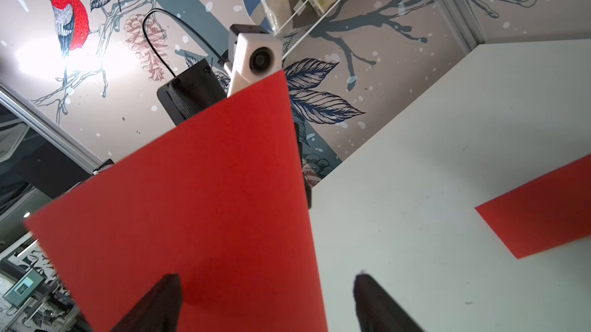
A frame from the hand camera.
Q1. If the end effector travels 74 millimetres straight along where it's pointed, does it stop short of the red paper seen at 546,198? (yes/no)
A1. Yes

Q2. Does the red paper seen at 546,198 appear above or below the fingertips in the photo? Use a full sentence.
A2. The red paper seen at 546,198 appears above the fingertips in the photo.

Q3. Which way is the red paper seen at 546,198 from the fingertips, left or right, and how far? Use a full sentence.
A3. To line the gripper up with the red paper seen at 546,198, it needs to move 346 millimetres right.

